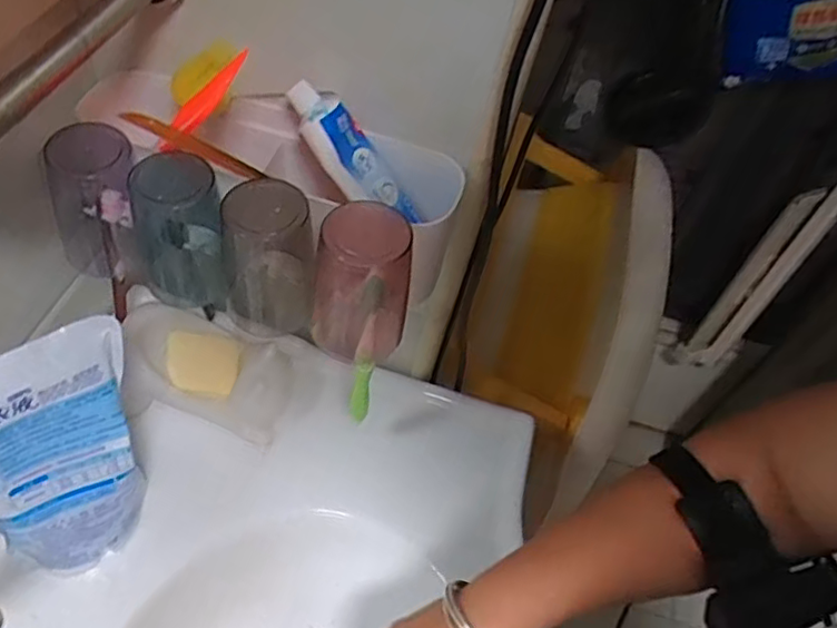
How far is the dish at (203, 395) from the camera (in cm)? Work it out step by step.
Edge pixels: (124, 352), (292, 392)
True size ~ 15.1 cm
Size in pixels = sqrt((292 - 124)**2 + (392 - 352)**2) = 173 px
Focal length ~ 670 px
Distance = focal length * true size / size in pixels = 670 * 15.1 / 173 = 58.5 cm
